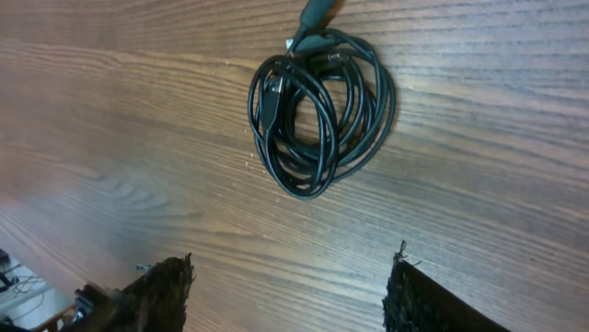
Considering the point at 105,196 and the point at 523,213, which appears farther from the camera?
the point at 105,196

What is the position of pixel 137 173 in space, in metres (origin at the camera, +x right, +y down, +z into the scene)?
(-0.191, 0.012, 0.369)

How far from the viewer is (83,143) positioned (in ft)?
1.35

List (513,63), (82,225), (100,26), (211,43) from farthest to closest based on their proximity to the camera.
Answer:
(82,225) > (100,26) > (211,43) > (513,63)

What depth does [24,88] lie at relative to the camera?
46.2 cm

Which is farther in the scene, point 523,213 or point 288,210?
point 288,210

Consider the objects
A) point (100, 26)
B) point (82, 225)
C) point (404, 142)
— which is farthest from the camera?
point (82, 225)

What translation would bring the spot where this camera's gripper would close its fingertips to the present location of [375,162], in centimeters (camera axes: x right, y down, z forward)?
(6.4, -3.6, 13.4)

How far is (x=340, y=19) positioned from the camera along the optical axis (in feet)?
0.72

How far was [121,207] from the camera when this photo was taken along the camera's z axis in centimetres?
39.8

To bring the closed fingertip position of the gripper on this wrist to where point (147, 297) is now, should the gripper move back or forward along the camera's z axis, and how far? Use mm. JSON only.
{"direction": "back", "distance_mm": 27}

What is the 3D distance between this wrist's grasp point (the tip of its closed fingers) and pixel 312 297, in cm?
20.7

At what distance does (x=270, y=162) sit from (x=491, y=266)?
0.569ft

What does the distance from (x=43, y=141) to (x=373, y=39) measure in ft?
1.69

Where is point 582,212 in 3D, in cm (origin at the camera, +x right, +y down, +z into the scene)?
(17.3, 2.9, 17.6)

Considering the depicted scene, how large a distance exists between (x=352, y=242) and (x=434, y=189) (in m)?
0.08

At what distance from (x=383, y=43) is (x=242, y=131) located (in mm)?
143

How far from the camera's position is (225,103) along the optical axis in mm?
285

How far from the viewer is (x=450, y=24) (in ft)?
0.62

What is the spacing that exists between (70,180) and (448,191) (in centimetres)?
50.6

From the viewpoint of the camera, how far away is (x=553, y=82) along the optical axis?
17.1cm

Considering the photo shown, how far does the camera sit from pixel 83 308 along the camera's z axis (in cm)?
46.2

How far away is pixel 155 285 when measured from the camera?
7.2 cm

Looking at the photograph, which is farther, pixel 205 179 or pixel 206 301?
pixel 206 301

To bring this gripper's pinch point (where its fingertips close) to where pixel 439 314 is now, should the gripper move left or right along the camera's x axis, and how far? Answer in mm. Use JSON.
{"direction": "right", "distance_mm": 33}

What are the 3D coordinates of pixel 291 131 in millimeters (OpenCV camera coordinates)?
(-1, -27, 242)

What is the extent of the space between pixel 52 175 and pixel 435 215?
54.7 cm
